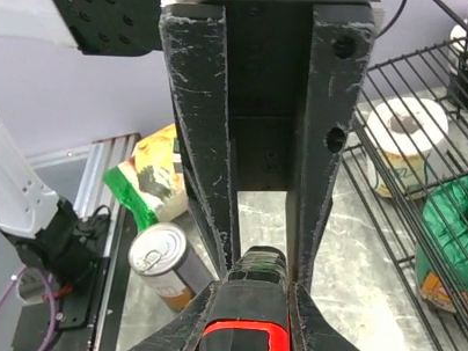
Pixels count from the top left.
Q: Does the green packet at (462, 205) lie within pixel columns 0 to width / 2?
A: no
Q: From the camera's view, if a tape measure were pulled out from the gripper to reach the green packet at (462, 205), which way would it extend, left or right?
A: right
